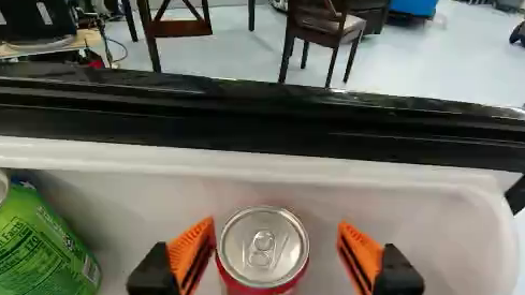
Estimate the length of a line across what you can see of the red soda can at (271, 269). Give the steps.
Physical size ~ 5.0 cm
Endpoints: (217, 269), (306, 269)
Apparent size = 306 - 217 = 89 px
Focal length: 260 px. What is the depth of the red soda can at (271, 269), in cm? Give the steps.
Depth = focal length * physical size / apparent size = 260 * 5.0 / 89 = 14.6 cm
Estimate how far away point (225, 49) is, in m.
2.258
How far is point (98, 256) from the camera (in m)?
0.218
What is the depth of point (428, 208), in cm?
17.8
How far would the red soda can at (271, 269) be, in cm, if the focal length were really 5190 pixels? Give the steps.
Depth = focal length * physical size / apparent size = 5190 * 5.0 / 89 = 291.6 cm
